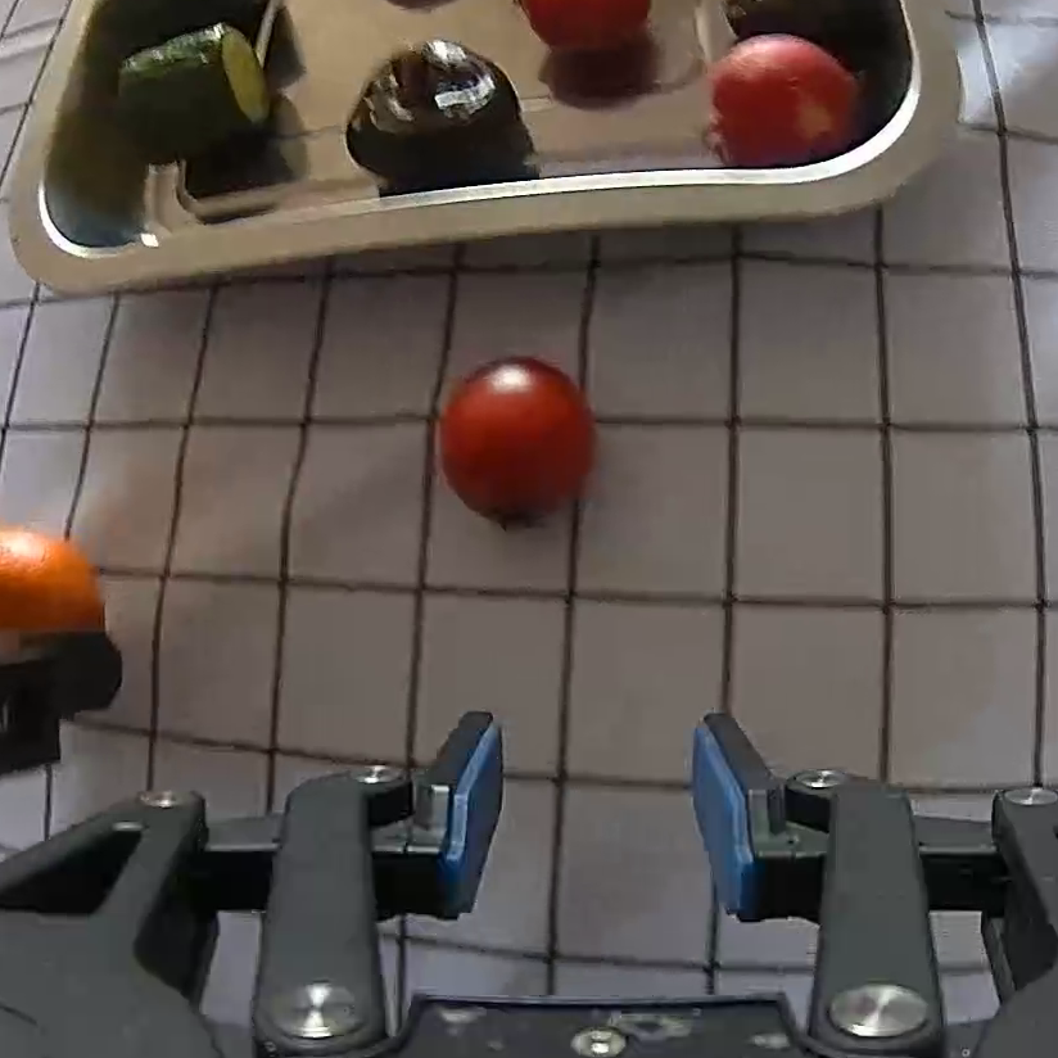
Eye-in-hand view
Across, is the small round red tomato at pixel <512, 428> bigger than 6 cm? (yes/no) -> No
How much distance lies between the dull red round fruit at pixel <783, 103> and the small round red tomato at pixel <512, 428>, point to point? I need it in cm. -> ~9.8 cm
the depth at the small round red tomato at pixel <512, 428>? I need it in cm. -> ~19.7 cm
